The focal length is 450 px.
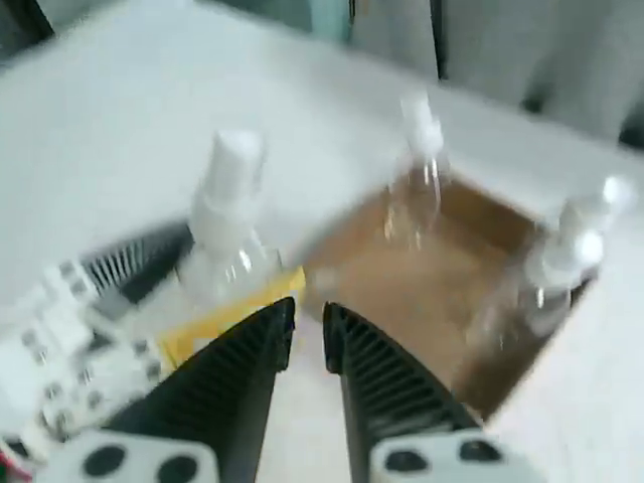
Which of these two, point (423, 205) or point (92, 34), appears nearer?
point (423, 205)

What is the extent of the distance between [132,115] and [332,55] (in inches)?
10.24

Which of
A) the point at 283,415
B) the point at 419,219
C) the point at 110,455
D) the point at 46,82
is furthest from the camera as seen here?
the point at 46,82

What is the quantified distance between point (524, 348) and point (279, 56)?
466mm

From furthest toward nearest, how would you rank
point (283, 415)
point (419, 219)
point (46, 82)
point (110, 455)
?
point (46, 82) → point (419, 219) → point (283, 415) → point (110, 455)

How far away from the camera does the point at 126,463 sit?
0.071 meters

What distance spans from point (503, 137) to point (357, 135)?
152 millimetres

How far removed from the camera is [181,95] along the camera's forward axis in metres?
0.560

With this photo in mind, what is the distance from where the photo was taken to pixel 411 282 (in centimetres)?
37.4

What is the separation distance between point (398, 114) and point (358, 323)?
1.399 ft

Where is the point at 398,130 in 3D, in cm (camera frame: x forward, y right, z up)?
(49.2, 7.4, 12.1)

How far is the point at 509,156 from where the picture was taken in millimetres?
458

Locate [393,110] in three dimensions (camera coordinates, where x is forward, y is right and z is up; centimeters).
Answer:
(51.3, 7.1, 14.9)

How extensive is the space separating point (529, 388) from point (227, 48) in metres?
0.547

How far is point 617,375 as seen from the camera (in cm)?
33.3

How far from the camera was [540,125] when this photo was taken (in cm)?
48.4

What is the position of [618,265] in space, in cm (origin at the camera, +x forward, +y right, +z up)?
(38.3, 24.1, -2.0)

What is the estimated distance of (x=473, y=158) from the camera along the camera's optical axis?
1.508 ft

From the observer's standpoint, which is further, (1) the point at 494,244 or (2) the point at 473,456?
(1) the point at 494,244

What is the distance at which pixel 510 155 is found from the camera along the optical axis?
45.9 centimetres

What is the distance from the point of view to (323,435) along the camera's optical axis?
31.4 centimetres

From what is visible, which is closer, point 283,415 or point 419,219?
point 283,415

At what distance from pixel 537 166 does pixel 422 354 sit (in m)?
0.235
